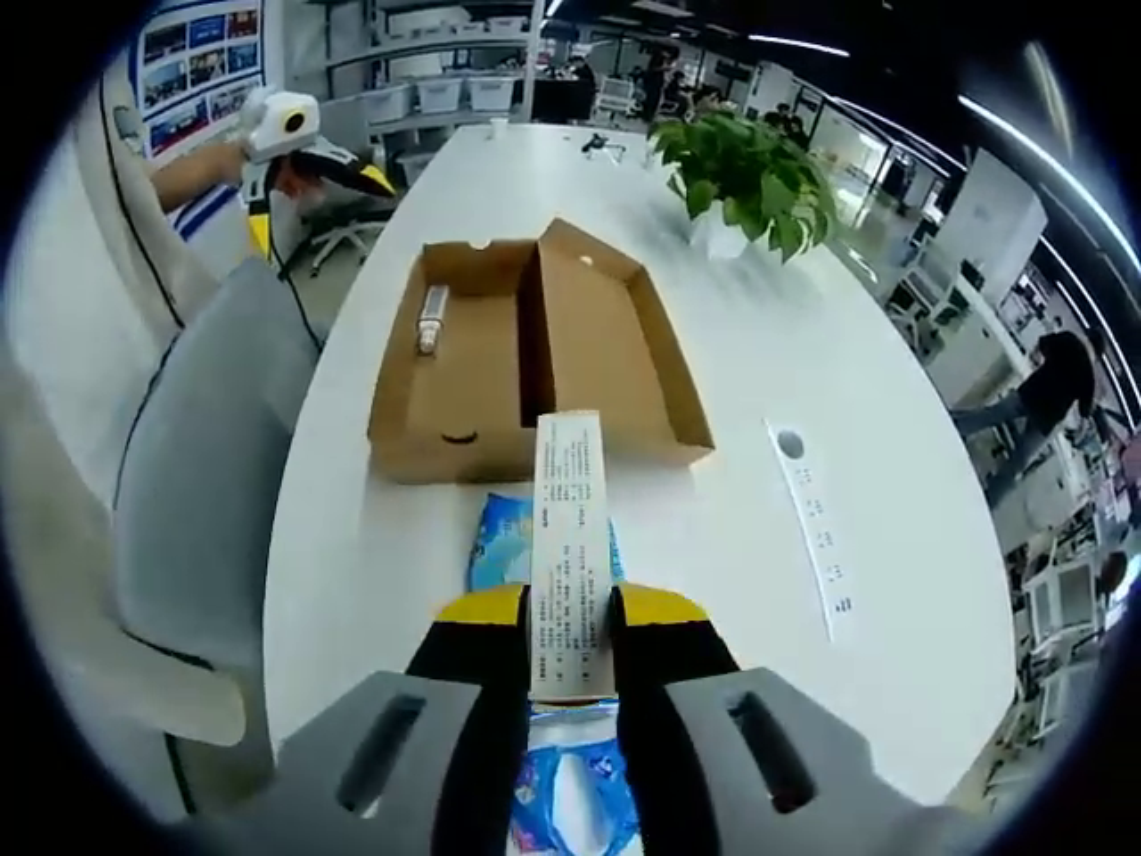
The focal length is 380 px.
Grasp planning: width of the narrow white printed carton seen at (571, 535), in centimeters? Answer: 2.8 centimeters.
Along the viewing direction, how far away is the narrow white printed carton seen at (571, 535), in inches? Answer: 5.1 inches.
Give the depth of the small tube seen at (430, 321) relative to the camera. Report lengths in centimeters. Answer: 42.2 centimeters.
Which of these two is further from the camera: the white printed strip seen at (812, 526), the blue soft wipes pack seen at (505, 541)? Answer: The white printed strip.
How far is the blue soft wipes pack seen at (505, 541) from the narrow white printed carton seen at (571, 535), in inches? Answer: 6.7 inches.
